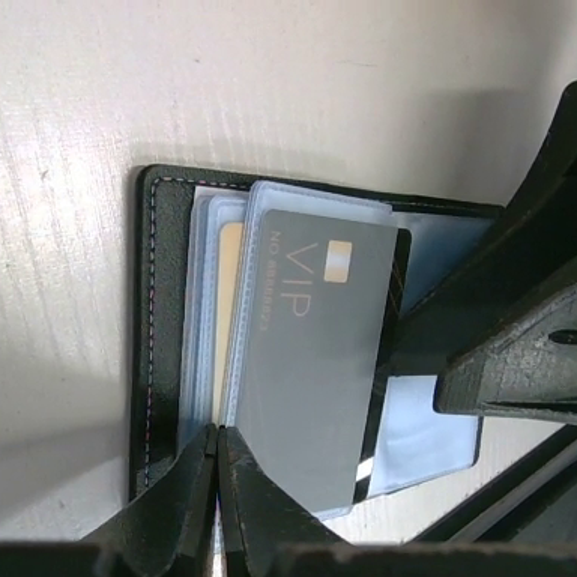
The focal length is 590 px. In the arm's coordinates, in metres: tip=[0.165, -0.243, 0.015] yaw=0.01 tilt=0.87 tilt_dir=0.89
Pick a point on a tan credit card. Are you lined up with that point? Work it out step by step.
Tan credit card: pixel (229, 239)
Where the gripper would land if lowered vertically: (194, 428)
Error right in the picture: about 0.004 m
Error up in the picture: about 0.049 m
Picture right, in the arm's axes = (cos(yaw), sin(yaw)) = (cos(0.01), sin(0.01)) = (1.000, 0.010)
Picture up, in the arm's axes = (-sin(yaw), cos(yaw)) = (-0.010, 1.000)
Move = error right * picture right + error up * picture up = 0.004 * (1.000, 0.010) + 0.049 * (-0.010, 1.000) = (0.004, 0.049) m
Target = tip + move = (0.165, -0.243) + (0.004, 0.049) = (0.169, -0.194) m
Distance to move = sqrt(0.004^2 + 0.049^2) = 0.049 m
Lined up (within 0.02 m)? 0.049 >= 0.02, so no
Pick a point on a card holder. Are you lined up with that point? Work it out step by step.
Card holder: pixel (166, 187)
Where the gripper would land if lowered vertically: (194, 428)
Error right in the picture: about -0.010 m
Error up in the picture: about 0.060 m
Picture right, in the arm's axes = (cos(yaw), sin(yaw)) = (cos(0.01), sin(0.01)) = (1.000, 0.010)
Picture up, in the arm's axes = (-sin(yaw), cos(yaw)) = (-0.010, 1.000)
Move = error right * picture right + error up * picture up = -0.010 * (1.000, 0.010) + 0.060 * (-0.010, 1.000) = (-0.011, 0.060) m
Target = tip + move = (0.165, -0.243) + (-0.011, 0.060) = (0.154, -0.183) m
Distance to move = sqrt((-0.011)^2 + 0.060^2) = 0.061 m
Lined up (within 0.02 m)? 0.061 >= 0.02, so no
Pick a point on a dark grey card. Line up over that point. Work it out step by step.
Dark grey card: pixel (323, 277)
Where the gripper would land if lowered vertically: (194, 428)
Error right in the picture: about 0.034 m
Error up in the picture: about 0.039 m
Picture right, in the arm's axes = (cos(yaw), sin(yaw)) = (cos(0.01), sin(0.01)) = (1.000, 0.010)
Picture up, in the arm's axes = (-sin(yaw), cos(yaw)) = (-0.010, 1.000)
Move = error right * picture right + error up * picture up = 0.034 * (1.000, 0.010) + 0.039 * (-0.010, 1.000) = (0.034, 0.039) m
Target = tip + move = (0.165, -0.243) + (0.034, 0.039) = (0.199, -0.204) m
Distance to move = sqrt(0.034^2 + 0.039^2) = 0.052 m
Lined up to begin with (within 0.02 m)? 0.052 >= 0.02, so no
